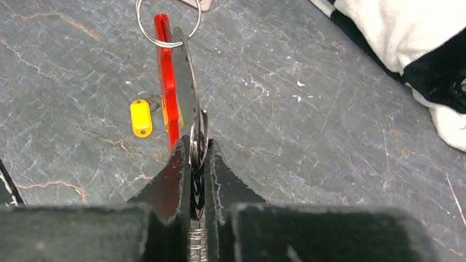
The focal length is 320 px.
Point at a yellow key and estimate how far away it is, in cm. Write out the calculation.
Position in the image: (140, 107)
Edge pixels: (138, 99), (143, 137)
Apparent span = √((143 - 138)² + (137 - 99)²) = 38 px
True span ≈ 4.6 cm
Distance from the camera = focal length × true span / apparent span = 320 × 4.6 / 38 = 38.7 cm
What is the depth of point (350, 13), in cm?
45.2
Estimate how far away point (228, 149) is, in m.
0.37
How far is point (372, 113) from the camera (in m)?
0.43
